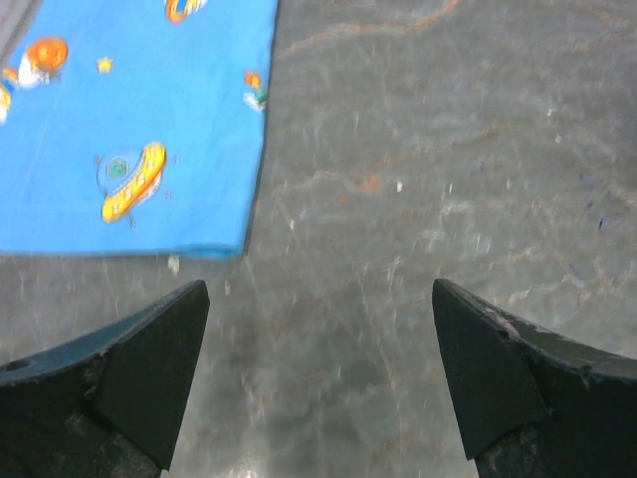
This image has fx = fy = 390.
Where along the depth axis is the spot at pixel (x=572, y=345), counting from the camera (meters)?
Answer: about 0.087 m
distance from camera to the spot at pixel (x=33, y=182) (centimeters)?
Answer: about 23.3 cm
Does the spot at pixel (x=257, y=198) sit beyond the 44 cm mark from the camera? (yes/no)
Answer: no
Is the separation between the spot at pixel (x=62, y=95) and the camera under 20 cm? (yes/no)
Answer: no
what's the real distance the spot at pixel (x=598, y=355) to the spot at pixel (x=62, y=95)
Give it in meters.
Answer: about 0.315 m
